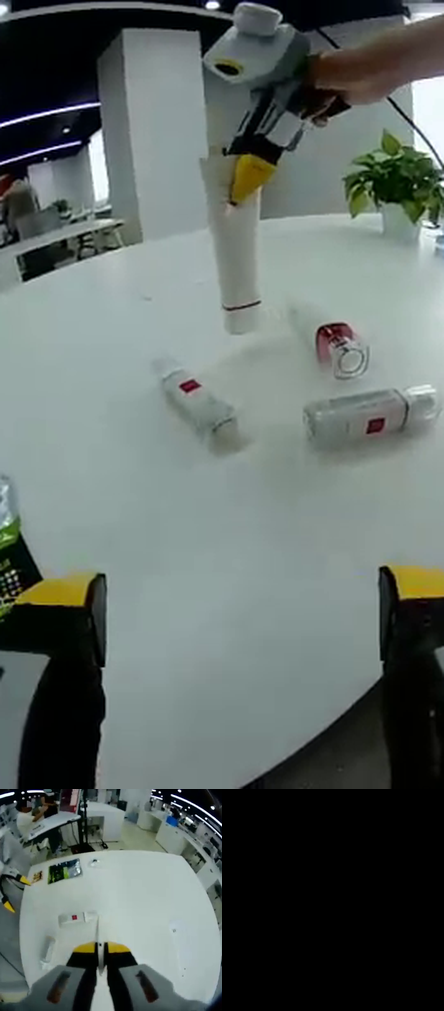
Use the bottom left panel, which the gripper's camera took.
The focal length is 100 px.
Measured from the camera, the surface at <48, 827> is 26.9 cm away.
Measured from the camera, the surface at <140, 930> is 30.5 cm away.
Measured from the camera, the surface at <124, 972> is 5.0 cm away.
